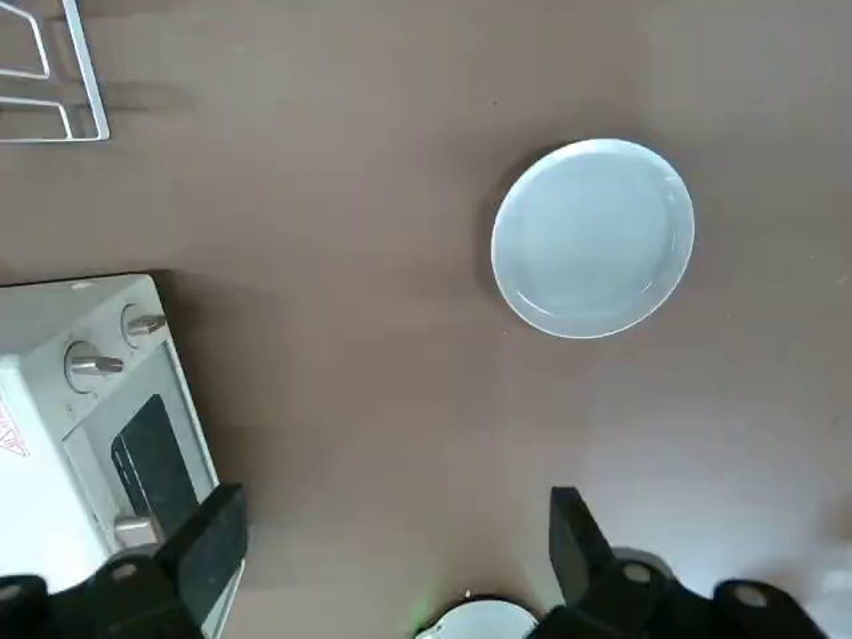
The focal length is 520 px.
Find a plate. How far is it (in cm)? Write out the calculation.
Pixel: (593, 236)
Edges: (491, 238), (692, 238)
Apparent size = 692 − 491 = 201 px
Real size ≈ 18.4 cm
Distance from the camera = focal length × real size ÷ apparent size = 520 × 18.4 ÷ 201 = 47.6 cm
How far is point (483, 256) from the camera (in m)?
0.493
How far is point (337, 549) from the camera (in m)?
0.632
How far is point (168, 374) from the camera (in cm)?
48.3
